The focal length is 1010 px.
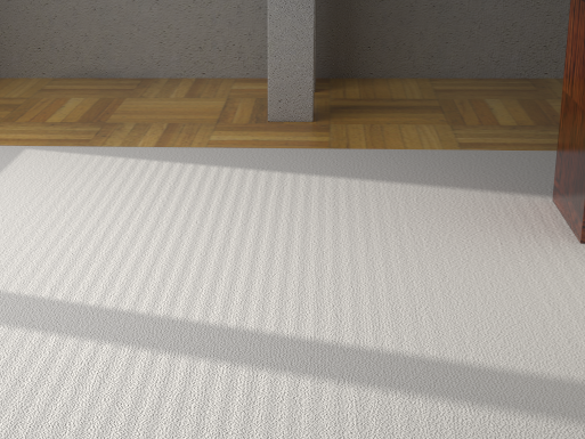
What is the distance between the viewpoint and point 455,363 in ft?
7.71

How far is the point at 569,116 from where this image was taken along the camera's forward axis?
323 cm

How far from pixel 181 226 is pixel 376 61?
7.96 ft

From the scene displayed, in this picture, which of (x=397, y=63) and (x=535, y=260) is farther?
(x=397, y=63)

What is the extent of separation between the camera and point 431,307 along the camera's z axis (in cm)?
264

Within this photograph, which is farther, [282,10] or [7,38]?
[7,38]

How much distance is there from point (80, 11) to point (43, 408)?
140 inches

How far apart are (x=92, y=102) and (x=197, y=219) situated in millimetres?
1824

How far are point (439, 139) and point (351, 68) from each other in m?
1.27

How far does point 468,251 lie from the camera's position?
301cm

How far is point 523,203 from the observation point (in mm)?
3423

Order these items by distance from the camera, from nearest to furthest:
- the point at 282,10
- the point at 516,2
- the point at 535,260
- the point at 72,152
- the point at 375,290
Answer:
1. the point at 375,290
2. the point at 535,260
3. the point at 72,152
4. the point at 282,10
5. the point at 516,2

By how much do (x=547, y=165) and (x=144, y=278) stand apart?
1.75 meters

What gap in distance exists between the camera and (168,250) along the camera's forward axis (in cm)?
299

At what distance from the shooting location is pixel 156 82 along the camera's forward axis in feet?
17.3

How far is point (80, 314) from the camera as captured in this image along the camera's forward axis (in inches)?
101

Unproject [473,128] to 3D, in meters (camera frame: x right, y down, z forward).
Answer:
(0.76, -0.39, 4.36)

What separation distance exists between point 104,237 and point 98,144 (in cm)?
112

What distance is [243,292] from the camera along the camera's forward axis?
8.87ft

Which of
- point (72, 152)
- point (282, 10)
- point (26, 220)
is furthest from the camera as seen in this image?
point (282, 10)

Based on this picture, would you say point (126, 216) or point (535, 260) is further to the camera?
point (126, 216)

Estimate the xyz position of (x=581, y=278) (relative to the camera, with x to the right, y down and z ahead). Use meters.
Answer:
(0.77, 0.16, 2.83)

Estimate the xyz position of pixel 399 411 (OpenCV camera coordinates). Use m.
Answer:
(0.22, 0.40, 2.14)
